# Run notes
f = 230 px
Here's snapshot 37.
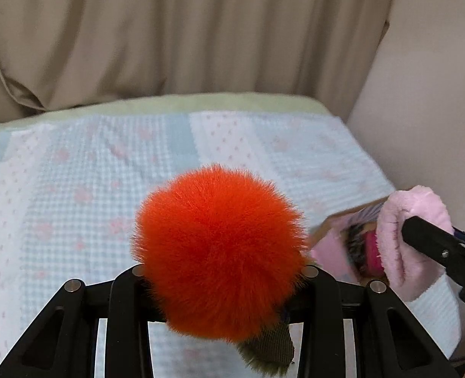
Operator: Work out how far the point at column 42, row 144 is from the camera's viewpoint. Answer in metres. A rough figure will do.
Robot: I'd say 0.47 meters.
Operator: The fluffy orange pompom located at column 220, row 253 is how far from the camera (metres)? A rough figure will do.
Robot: 0.07 meters or so.
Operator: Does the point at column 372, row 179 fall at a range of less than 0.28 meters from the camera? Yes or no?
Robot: no
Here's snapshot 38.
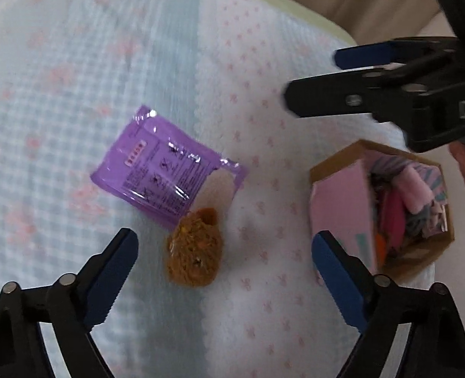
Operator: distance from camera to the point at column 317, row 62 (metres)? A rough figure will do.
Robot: I'd estimate 0.41 meters.
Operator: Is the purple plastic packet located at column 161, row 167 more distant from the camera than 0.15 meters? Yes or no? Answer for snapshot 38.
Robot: yes
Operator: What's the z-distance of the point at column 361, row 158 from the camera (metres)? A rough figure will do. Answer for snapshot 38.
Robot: I'd estimate 0.23 meters.
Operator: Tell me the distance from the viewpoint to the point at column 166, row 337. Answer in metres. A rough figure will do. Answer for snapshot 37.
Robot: 0.30 meters, roughly.
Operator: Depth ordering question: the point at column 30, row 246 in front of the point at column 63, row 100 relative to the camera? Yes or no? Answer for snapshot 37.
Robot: yes
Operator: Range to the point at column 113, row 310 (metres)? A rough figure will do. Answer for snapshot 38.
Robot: The depth is 0.19 meters.
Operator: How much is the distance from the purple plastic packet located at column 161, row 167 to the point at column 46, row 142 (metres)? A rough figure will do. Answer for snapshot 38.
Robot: Around 0.15 meters, point to point.
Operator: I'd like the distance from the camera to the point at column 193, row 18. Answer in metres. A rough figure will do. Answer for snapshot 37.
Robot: Somewhere near 0.50 meters.
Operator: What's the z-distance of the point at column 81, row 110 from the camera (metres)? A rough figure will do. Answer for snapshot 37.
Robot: I'd say 0.56 meters.
